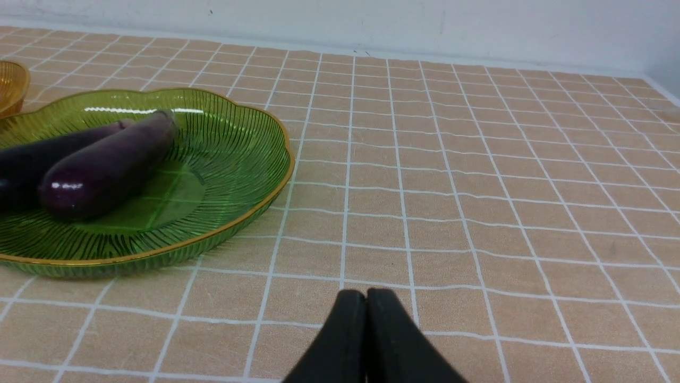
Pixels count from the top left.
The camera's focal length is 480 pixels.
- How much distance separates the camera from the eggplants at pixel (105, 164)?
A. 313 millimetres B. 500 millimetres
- A.
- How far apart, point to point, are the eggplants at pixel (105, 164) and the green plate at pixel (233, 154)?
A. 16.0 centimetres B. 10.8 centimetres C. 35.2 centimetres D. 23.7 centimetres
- B.
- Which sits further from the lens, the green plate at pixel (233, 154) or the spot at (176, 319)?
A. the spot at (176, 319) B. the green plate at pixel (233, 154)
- B.
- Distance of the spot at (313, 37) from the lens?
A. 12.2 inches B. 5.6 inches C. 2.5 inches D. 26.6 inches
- D.
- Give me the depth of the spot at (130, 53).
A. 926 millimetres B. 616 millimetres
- B.
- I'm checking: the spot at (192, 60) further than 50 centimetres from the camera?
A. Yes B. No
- A.
